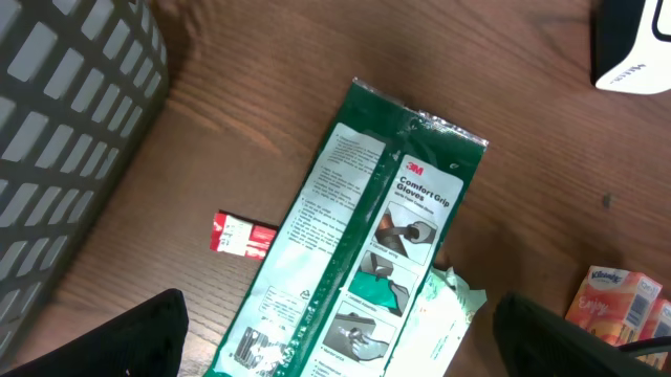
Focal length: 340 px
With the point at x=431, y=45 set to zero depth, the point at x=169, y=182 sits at -49 mm.
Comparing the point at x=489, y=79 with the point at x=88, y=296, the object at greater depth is the point at x=489, y=79.
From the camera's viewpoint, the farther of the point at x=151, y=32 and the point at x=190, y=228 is the point at x=190, y=228.
